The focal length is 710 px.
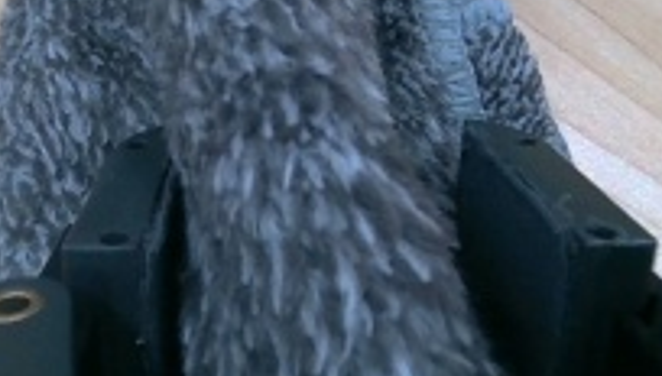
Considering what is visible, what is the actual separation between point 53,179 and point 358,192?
0.044 meters

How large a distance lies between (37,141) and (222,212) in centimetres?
3.7

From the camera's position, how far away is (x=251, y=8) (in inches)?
3.05

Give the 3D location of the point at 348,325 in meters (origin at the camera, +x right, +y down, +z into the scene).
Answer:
(0.001, 0.012, 0.062)

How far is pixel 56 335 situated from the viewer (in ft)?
0.197

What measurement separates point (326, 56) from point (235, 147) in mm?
14

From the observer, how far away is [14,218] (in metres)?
0.087

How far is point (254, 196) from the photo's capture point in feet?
0.227

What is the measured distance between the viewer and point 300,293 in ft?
0.211

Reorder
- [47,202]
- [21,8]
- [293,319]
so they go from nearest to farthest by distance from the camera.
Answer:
[293,319] < [47,202] < [21,8]

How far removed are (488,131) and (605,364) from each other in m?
0.031

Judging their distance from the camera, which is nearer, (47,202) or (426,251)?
(426,251)

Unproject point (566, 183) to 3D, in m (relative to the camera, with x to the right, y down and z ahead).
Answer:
(0.025, -0.001, 0.079)

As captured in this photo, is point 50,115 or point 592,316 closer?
point 592,316

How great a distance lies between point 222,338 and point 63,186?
36 millimetres

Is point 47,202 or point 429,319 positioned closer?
point 429,319

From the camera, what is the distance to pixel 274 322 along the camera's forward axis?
2.53 inches

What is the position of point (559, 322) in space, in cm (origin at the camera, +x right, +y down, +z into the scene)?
(2.2, 1.3, 7.2)

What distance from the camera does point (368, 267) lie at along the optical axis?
6.5cm

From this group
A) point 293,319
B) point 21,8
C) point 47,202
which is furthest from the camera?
point 21,8

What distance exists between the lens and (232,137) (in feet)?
0.238

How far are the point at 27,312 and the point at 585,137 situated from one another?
0.095m

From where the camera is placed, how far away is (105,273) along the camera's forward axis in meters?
0.067
